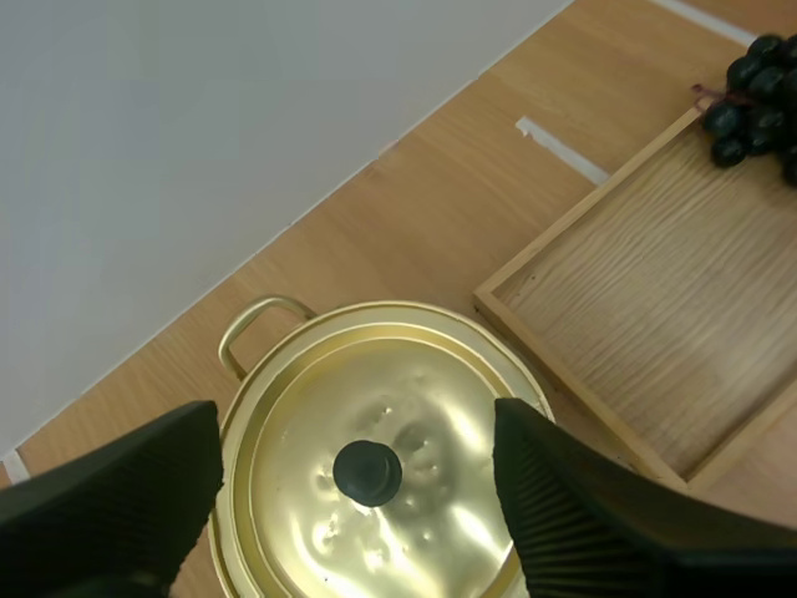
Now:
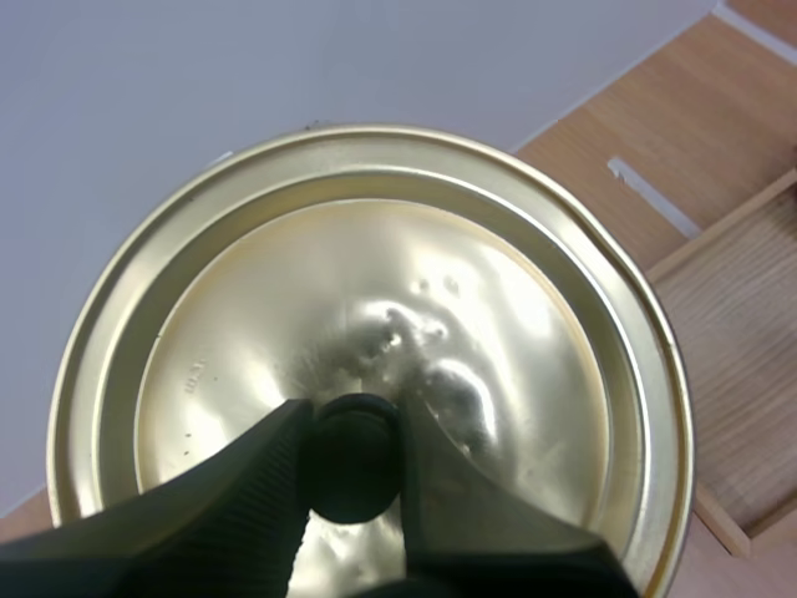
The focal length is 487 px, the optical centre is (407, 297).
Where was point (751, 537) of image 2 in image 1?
[688, 480]
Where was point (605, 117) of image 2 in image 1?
[510, 81]
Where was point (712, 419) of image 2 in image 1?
[640, 363]
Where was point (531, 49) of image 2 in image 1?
[414, 1]
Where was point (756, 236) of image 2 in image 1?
[665, 176]
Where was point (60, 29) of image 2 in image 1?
out of view
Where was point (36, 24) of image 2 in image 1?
out of view
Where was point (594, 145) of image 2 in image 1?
[501, 108]
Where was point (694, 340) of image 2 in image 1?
[614, 285]
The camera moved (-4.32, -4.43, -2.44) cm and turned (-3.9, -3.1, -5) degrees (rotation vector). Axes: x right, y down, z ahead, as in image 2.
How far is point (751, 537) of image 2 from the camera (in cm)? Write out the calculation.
In image 1: (688, 480)
Lens distortion: small
With the camera's turn undone = (688, 480) rotated by (3.9, 3.1, 5) degrees = (701, 473)
Shift in y = 473 - 537 = -64 px
Pixels from centre = 473 - 297 = 176 px
Depth = (focal length * move down - pixels from centre * move ahead) / shift = (487 * (-4.43) - 176 * (-2.44)) / (-64) = (-2157.41 - (-429.44)) / (-64) = -1727.97 / (-64) = 27.0 cm
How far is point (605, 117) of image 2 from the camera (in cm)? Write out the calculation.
In image 1: (510, 81)
Lens distortion: small
With the camera's turn undone = (510, 81) rotated by (3.9, 3.1, 5) degrees = (563, 48)
Shift in y = 48 - 117 = -69 px
Pixels from centre = 48 - 297 = -249 px
Depth = (focal length * move down - pixels from centre * move ahead) / shift = (487 * (-4.43) - (-249) * (-2.44)) / (-69) = (-2157.41 - 607.56) / (-69) = -2764.97 / (-69) = 40.1 cm
